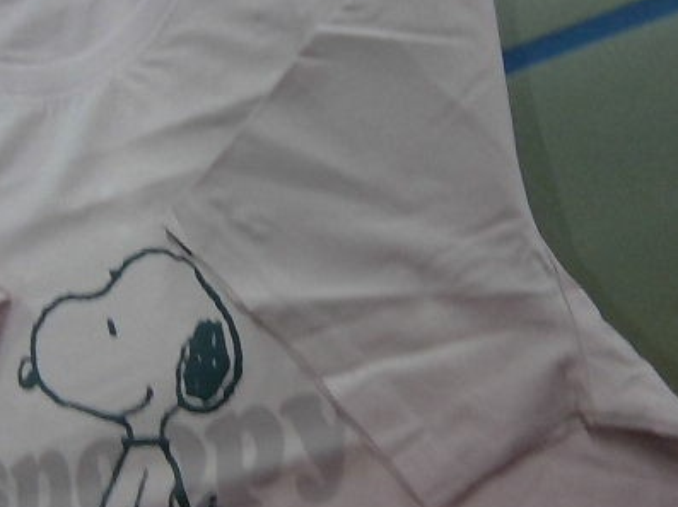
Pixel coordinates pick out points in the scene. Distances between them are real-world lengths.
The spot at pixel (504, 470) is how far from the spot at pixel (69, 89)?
27.2 centimeters
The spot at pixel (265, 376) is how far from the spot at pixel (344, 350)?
3.8 centimeters
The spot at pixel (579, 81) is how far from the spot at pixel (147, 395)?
23.5 centimeters
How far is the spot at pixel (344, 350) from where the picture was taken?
34.0 centimeters
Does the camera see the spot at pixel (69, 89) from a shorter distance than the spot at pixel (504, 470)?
no
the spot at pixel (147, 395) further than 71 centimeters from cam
no
